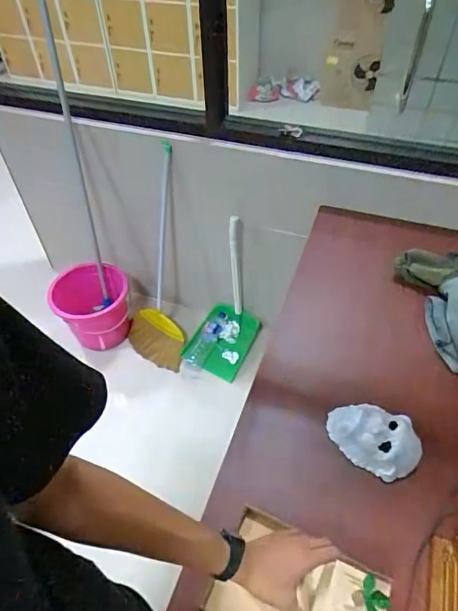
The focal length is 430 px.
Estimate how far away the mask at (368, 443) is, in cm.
87.4
